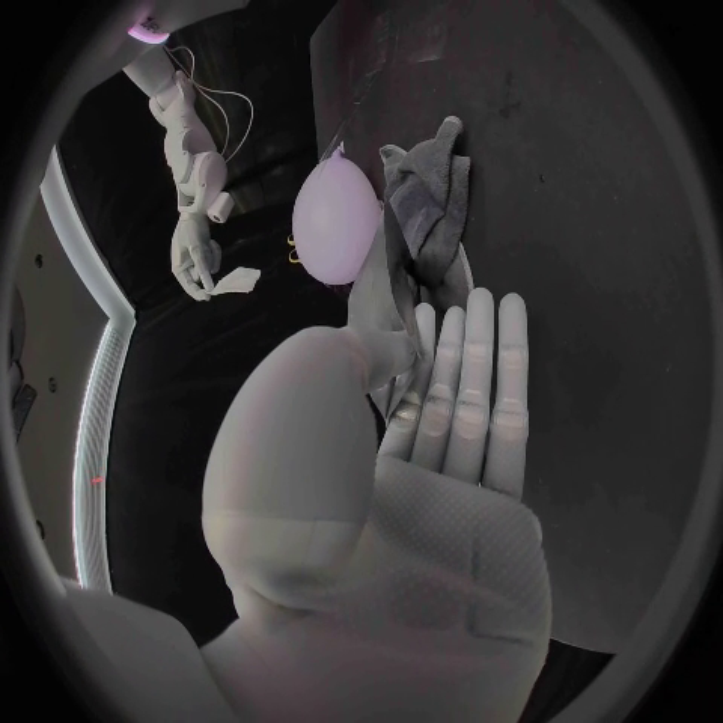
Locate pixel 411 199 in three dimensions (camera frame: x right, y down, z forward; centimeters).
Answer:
(5.7, -15.6, 21.0)

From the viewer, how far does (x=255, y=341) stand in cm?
84.5

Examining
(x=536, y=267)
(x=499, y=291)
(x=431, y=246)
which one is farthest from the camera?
(x=431, y=246)

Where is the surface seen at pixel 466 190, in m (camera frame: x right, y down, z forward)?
(0.096, -0.130, 0.152)

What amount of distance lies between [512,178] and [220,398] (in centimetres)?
99.7

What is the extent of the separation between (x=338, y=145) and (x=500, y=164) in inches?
10.13

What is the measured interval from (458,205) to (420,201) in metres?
0.051

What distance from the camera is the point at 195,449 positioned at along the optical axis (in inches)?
25.84

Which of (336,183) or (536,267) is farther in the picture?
(336,183)

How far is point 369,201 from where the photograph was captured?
0.934ft

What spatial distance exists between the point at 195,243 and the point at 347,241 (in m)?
0.288

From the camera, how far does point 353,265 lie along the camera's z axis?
321 mm

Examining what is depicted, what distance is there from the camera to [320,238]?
0.289 metres

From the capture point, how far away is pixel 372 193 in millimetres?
289

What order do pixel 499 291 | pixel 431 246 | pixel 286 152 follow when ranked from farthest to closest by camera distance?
pixel 286 152 → pixel 431 246 → pixel 499 291

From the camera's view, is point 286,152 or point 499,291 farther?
point 286,152

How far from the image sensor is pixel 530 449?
0.485 ft

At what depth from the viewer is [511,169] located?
10.5cm

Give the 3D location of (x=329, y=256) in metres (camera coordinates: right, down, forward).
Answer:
(-0.056, -0.134, 0.304)

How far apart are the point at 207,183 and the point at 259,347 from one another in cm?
65.2

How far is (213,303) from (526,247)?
4.133 ft

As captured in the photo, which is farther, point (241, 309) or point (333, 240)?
point (241, 309)

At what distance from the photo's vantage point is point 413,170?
18.2cm
